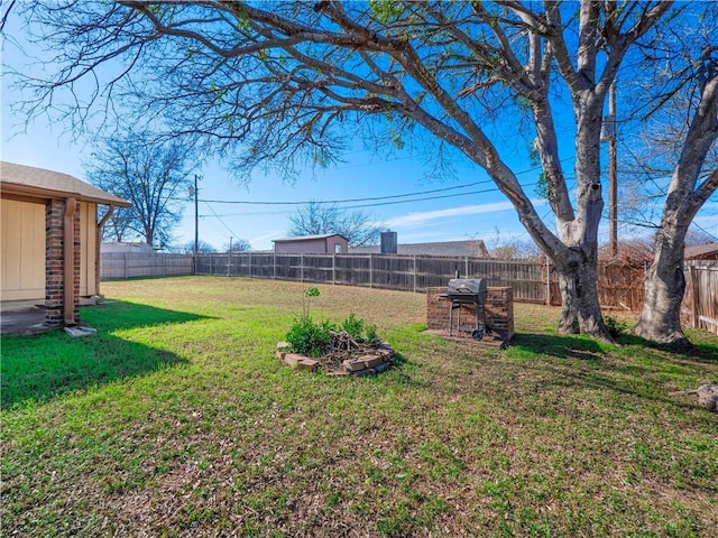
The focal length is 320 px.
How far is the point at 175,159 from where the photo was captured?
5129 mm

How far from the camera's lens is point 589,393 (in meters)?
3.27

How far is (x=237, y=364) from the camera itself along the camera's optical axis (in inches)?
150

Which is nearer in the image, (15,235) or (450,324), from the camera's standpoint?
(450,324)

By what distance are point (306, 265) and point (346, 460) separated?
14.0 meters

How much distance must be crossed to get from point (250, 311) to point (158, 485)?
6.07 metres

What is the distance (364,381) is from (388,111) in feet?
15.2

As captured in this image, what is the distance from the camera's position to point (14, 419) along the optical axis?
8.05ft

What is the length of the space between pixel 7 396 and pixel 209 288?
1069 cm

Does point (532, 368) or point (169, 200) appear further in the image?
point (169, 200)

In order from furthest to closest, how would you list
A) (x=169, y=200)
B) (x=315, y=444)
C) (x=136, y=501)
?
1. (x=169, y=200)
2. (x=315, y=444)
3. (x=136, y=501)

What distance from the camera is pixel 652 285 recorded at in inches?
203

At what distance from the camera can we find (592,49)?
17.2 feet

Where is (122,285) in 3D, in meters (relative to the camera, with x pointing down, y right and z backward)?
(0.70, -10.10, -13.80)

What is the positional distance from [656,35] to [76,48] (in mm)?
7978

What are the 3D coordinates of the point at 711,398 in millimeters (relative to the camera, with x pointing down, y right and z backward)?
(1214, 3305, -3021)

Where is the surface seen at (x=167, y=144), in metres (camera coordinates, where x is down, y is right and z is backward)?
(-1.88, -2.88, -4.85)

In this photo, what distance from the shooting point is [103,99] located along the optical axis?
3.96 meters

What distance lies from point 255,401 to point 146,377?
138 cm

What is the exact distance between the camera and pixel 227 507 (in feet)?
5.58

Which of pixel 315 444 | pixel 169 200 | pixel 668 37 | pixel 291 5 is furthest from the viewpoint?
pixel 169 200

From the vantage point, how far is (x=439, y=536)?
5.10 ft

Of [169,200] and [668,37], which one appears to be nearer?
[668,37]
